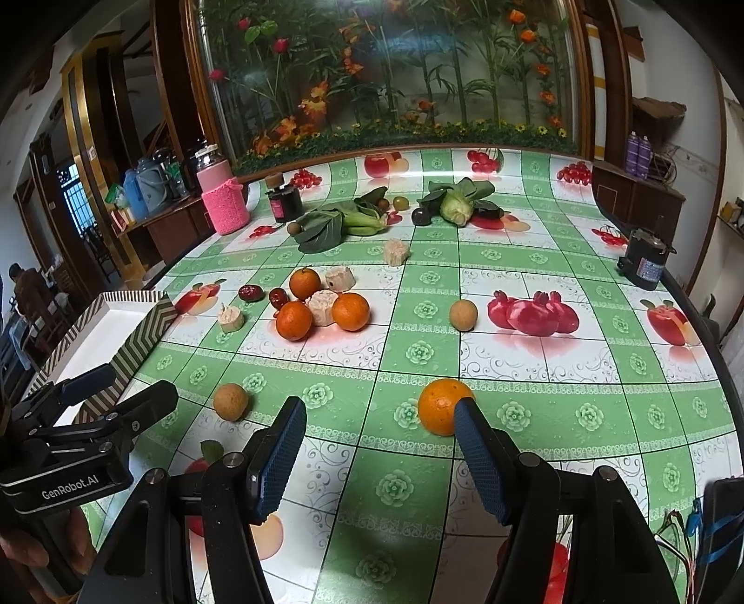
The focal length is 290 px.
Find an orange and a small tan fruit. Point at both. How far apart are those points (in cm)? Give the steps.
Orange: pixel (441, 407), depth ≈ 15.3 cm
Small tan fruit: pixel (463, 316), depth ≈ 21.2 cm
Offset across the image ≈ 6.2 cm
Depth offset = 21.2 - 15.3 = 5.9 cm
Straight-line distance = sqrt(offset across the image^2 + depth offset^2) = sqrt(6.2^2 + 5.9^2) = 8.6 cm
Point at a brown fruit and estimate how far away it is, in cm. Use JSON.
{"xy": [231, 401], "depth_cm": 17.8}
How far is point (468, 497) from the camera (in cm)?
13.0
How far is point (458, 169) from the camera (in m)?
0.469
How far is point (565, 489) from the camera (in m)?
0.062
